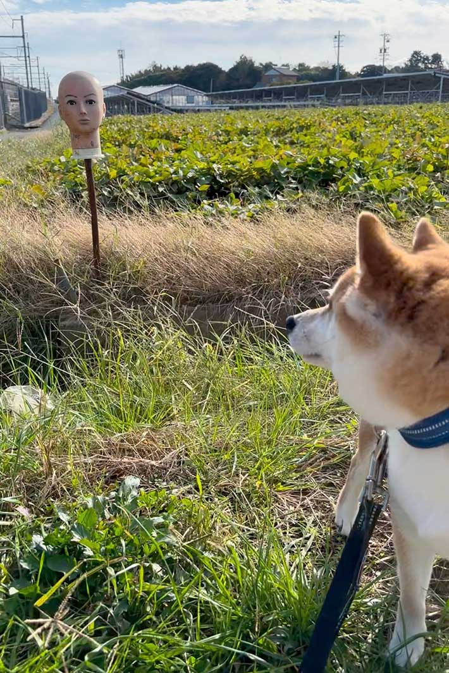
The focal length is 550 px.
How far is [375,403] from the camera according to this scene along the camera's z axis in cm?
134

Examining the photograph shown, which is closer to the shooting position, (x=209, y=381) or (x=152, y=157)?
(x=209, y=381)

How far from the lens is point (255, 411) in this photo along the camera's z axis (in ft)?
8.86

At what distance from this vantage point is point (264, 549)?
1933 mm

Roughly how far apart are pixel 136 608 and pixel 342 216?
377cm

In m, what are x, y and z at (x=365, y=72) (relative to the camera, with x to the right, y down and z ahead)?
(19.79, -37.10, 77.12)

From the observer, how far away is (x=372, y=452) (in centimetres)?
179

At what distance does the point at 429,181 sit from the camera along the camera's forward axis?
5484 millimetres

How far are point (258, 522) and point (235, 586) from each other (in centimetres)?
32

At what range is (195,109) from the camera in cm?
4072

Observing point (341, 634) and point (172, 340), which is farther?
point (172, 340)

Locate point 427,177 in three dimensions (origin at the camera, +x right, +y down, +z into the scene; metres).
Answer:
(2.08, -1.63, 5.61)

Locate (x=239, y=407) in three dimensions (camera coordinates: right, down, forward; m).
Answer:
(0.08, 0.36, 2.80)

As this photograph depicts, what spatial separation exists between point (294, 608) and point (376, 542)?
23.9 inches

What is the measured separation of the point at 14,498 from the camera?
2025 mm

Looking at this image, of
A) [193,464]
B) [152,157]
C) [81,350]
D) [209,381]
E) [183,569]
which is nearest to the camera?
[183,569]

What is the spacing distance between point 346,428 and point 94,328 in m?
1.90

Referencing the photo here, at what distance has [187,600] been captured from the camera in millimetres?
1747

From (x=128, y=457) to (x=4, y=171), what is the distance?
23.5 feet

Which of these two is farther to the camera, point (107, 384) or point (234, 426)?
point (107, 384)

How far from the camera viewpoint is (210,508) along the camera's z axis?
2.12 meters

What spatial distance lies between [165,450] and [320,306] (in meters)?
1.94

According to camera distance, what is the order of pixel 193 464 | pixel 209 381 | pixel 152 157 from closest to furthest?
pixel 193 464 < pixel 209 381 < pixel 152 157
